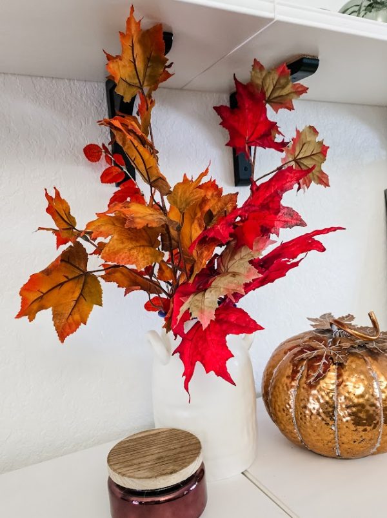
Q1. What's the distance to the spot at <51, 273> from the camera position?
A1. Its depth is about 84.9 centimetres.

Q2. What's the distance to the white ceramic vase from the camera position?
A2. Its depth is about 91.2 centimetres.

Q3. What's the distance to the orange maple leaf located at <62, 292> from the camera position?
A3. Its depth is about 85.9 centimetres.

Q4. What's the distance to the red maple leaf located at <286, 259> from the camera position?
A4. Its depth is about 91.9 centimetres.

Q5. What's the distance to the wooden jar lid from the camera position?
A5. Its depth is about 84.6 centimetres.

